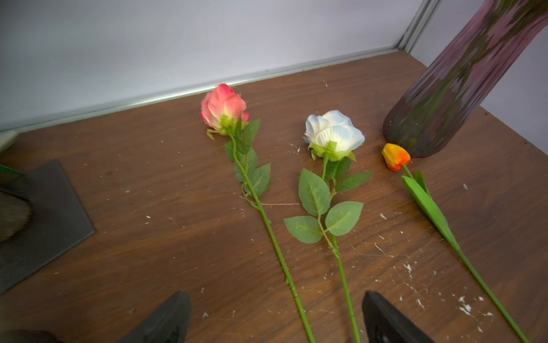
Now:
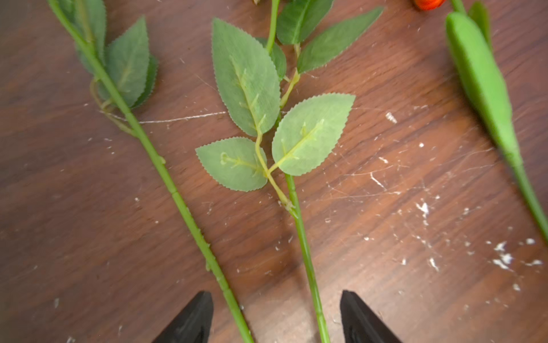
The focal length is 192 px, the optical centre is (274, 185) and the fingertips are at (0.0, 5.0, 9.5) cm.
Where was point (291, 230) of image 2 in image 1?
[332, 268]
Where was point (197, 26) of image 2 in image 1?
[287, 166]
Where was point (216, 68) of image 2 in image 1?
[300, 185]
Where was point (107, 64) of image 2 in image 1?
[250, 178]
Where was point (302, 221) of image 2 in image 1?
[341, 261]
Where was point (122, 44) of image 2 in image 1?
[257, 171]
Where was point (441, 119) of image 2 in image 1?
[410, 220]
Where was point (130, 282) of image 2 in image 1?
[243, 284]
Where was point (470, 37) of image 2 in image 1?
[414, 185]
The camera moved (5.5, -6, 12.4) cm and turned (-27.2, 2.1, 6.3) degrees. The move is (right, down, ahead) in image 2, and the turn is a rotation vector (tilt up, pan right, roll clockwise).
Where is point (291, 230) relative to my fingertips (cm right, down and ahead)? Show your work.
Match in image 1: (332, 268)
Lens distortion: small
Corrected for the turn = (332, 268) rotated by (27.2, -2.1, -6.3) degrees = (324, 166)
Shift in y = 166 - 230 = -64 px
Pixels from centre = 166 - 185 = -19 px
Depth = (focal length * move down - pixels from centre * move ahead) / shift = (192 * (-6) - (-19) * 12.4) / (-64) = (-1152 - (-235.6)) / (-64) = -916.4 / (-64) = 14.3 cm
Right of the camera: about 1.3 cm
Down from the camera: about 3.1 cm
Offset = (right, down, depth) - fingertips = (1.3, 3.1, 14.3) - (0.0, 5.0, 9.5) = (1.3, -1.9, 4.8) cm
Would closing now pinch that exact spot? no
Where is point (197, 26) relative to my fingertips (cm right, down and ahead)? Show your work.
Match in image 1: (287, 166)
Lens distortion: small
Corrected for the turn = (287, 166) rotated by (27.2, -2.1, -6.3) degrees = (273, 60)
Shift in x = 273 - 197 = 76 px
Pixels from centre = 273 - 274 = -1 px
Depth = (focal length * move right - pixels from centre * move ahead) / shift = (192 * 5.5 - (-1) * 12.4) / 76 = (1056 - (-12.4)) / 76 = 1068.4 / 76 = 14.1 cm
Right of the camera: about -5.6 cm
Down from the camera: about -11.0 cm
Offset = (right, down, depth) - fingertips = (-5.6, -11.0, 14.1) - (0.0, 5.0, 9.5) = (-5.6, -16.0, 4.6) cm
Would closing now pinch that exact spot? no
